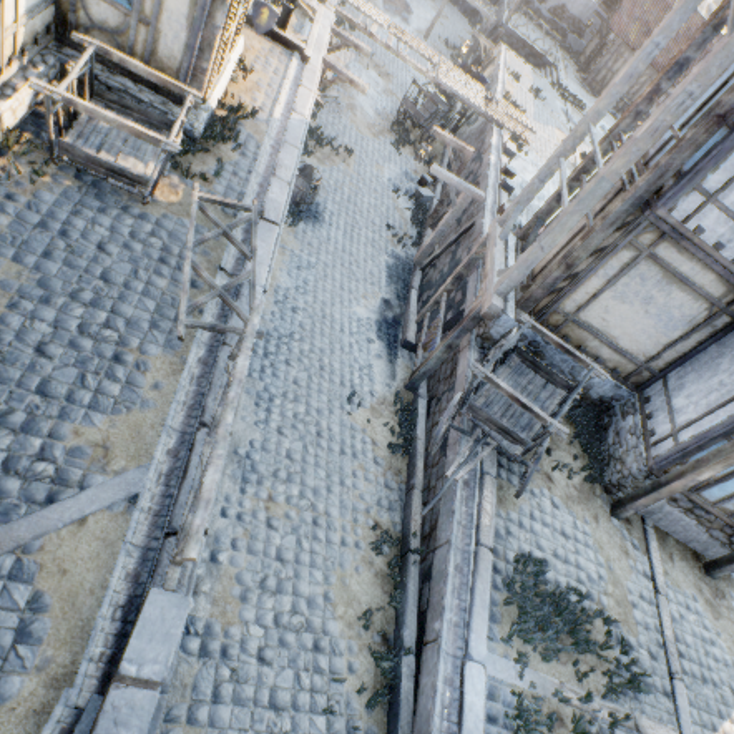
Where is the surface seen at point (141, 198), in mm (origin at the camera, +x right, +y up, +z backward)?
(-3538, 2642, -8876)

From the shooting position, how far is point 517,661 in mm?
6916

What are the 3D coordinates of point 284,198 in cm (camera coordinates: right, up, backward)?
(-153, 319, -1052)

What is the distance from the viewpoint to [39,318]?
680 cm

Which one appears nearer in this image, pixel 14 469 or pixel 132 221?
pixel 14 469

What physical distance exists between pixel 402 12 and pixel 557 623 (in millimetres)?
37020

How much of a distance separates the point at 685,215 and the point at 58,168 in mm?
9750

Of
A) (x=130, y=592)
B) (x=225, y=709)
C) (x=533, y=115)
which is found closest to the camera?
(x=130, y=592)

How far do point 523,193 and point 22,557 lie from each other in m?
11.0

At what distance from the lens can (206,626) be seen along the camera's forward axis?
6726 mm

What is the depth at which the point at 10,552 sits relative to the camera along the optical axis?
5.20m

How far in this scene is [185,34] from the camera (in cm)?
935

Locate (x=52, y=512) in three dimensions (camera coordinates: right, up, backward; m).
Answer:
(-3.19, -1.50, -5.56)

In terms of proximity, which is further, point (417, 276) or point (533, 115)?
point (533, 115)

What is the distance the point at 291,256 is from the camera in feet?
48.4

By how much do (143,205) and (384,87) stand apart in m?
20.4

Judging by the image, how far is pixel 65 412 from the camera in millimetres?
6245

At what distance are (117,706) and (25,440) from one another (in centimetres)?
294

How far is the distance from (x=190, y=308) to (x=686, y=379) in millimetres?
9127

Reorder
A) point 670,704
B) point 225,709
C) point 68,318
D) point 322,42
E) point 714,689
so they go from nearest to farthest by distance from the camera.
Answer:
point 225,709 < point 68,318 < point 670,704 < point 714,689 < point 322,42

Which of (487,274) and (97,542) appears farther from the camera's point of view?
(487,274)

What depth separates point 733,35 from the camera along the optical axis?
704 centimetres

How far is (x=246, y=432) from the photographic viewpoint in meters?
9.42
